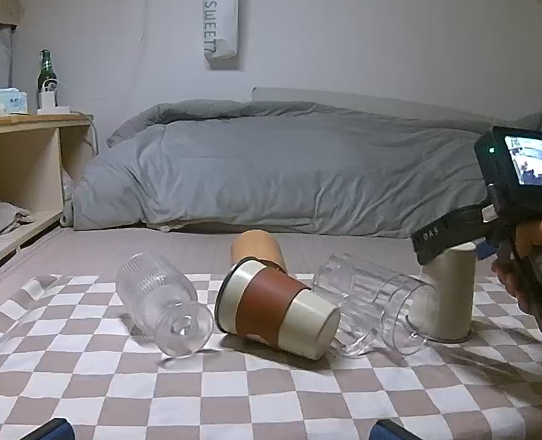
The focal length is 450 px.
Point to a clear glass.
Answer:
[371,305]

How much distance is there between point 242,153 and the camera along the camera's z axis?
123.4 cm

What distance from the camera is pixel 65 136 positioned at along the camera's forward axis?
1.451m

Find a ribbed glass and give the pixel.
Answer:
[163,305]

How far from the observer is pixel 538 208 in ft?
1.002

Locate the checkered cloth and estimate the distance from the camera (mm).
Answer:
(224,421), 309 mm

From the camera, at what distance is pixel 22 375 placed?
0.342 meters

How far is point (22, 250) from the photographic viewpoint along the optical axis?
88.7 centimetres

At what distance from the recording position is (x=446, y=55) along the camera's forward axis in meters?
1.556

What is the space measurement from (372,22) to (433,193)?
69.7cm

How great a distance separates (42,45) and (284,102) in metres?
0.903

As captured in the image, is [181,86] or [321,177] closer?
[321,177]

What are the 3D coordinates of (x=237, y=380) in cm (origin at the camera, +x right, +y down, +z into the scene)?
(-2.8, 13.8, 36.7)

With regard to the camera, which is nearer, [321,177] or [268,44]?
[321,177]

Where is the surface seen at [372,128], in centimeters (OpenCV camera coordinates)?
(33.9, -31.6, 144.8)

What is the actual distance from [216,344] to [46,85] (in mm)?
1328

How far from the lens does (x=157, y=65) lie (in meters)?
1.470

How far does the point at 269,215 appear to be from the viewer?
1174 mm

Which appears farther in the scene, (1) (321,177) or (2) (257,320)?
(1) (321,177)

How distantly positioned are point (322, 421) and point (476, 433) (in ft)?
0.436

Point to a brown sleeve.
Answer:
[273, 308]
